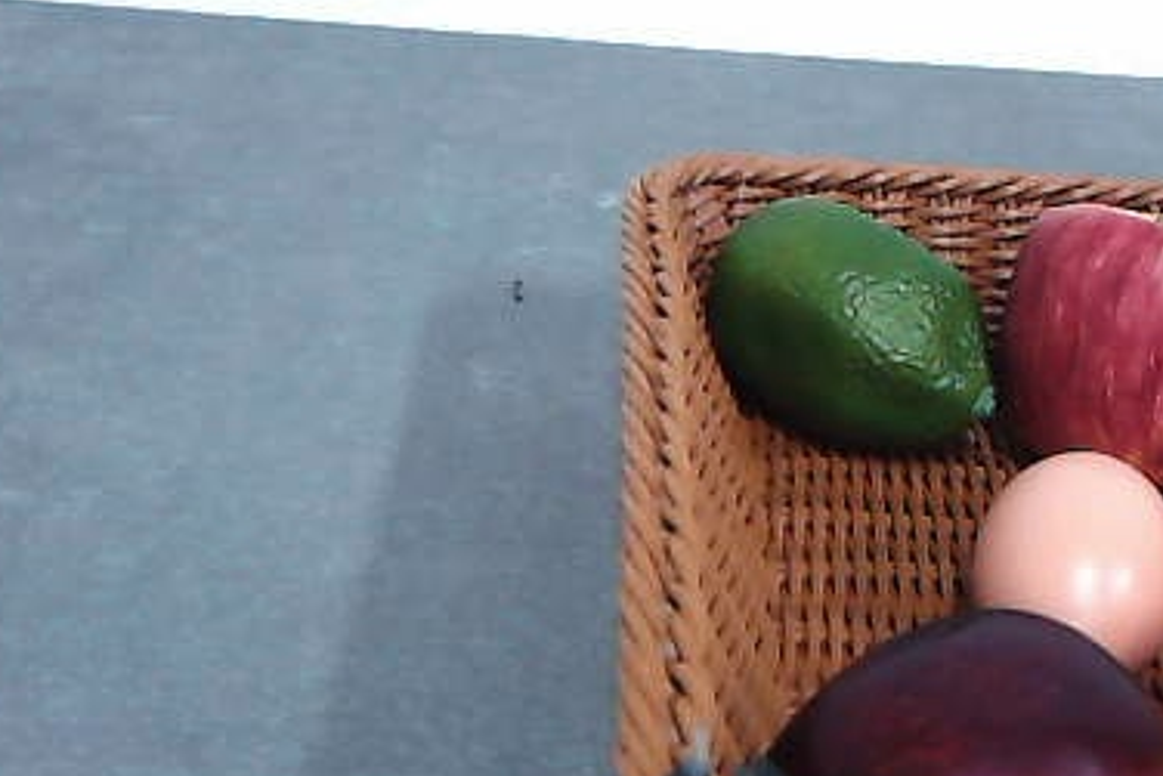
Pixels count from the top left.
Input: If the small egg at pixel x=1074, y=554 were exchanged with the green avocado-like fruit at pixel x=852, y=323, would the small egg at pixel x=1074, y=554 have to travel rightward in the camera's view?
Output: no
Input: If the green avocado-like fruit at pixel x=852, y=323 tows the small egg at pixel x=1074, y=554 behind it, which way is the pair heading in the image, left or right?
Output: left
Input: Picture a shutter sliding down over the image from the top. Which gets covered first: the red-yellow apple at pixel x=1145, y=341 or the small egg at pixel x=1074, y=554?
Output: the red-yellow apple
